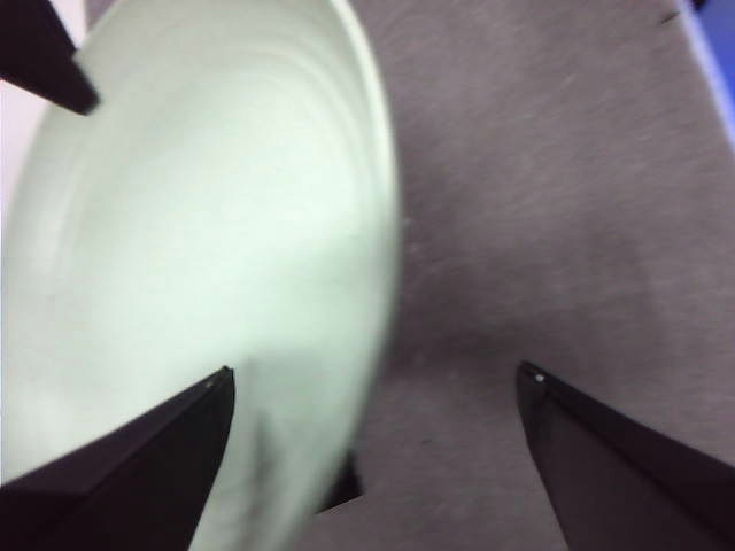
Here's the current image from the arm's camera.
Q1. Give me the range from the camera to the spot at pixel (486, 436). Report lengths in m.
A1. around 0.374 m

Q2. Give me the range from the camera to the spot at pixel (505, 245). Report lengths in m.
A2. around 0.363 m

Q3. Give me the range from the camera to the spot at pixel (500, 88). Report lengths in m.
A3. around 0.367 m

